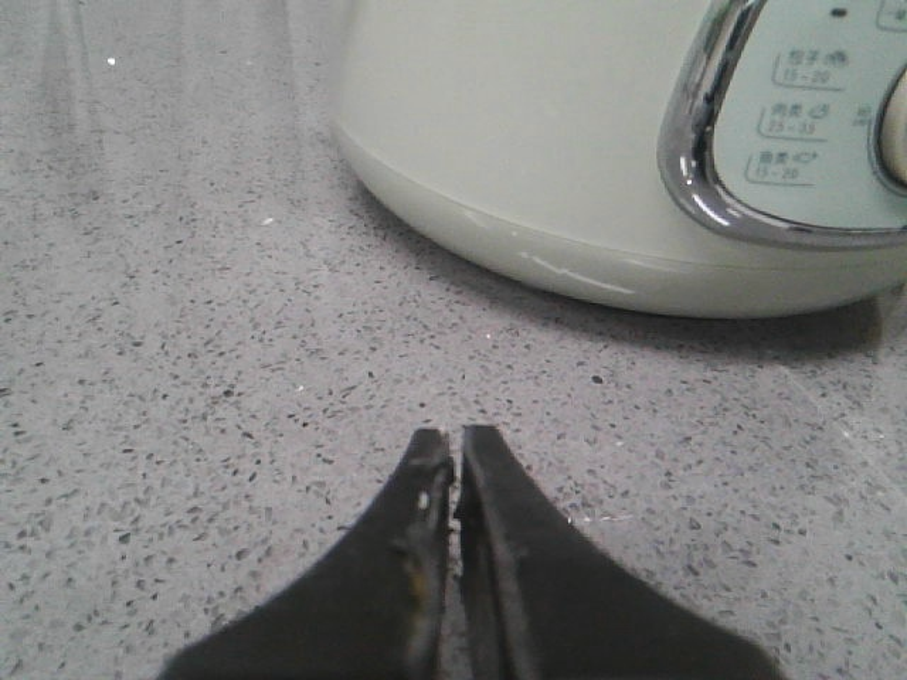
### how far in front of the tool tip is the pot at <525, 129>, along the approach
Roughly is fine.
9 centimeters

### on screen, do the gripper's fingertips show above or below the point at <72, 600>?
above

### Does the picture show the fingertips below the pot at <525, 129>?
yes

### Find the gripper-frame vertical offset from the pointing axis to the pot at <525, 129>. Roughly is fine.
up: 5 centimeters

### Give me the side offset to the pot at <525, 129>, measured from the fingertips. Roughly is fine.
right: 2 centimeters

